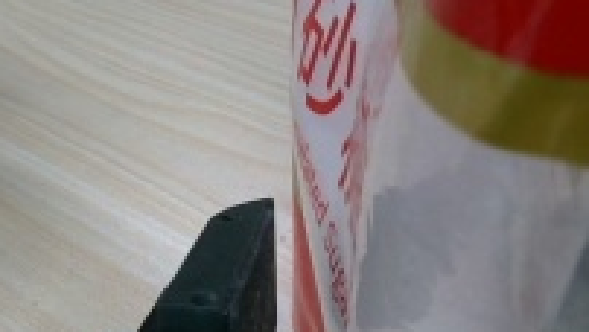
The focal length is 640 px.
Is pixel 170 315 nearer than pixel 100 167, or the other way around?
pixel 170 315

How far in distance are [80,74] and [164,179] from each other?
9.0cm

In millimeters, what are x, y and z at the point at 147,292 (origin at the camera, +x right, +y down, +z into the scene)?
(-47, 41, 206)

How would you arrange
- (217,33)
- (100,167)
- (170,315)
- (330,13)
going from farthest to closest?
(217,33) → (100,167) → (330,13) → (170,315)

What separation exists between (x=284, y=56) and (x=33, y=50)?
0.400 feet

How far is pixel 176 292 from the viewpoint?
7.6 centimetres

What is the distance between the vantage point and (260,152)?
25.3cm

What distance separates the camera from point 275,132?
0.856 feet

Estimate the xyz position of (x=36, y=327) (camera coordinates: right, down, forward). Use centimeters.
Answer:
(-7.9, 5.0, 19.9)

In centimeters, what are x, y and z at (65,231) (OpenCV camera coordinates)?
(-7.9, 2.3, 22.9)

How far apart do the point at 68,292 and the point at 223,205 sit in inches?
2.31

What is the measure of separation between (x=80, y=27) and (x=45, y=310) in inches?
6.98

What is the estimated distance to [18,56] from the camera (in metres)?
0.319

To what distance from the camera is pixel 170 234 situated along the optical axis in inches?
8.80

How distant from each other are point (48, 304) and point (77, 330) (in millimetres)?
16

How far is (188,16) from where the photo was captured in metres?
0.338

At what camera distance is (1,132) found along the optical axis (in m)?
0.274

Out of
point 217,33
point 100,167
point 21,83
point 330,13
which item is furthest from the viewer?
point 217,33

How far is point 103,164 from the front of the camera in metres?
0.255

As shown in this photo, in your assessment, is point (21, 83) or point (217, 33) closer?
point (21, 83)

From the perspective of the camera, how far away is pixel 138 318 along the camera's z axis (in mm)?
198

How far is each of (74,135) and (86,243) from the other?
63 mm

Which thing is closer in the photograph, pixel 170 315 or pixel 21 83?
pixel 170 315
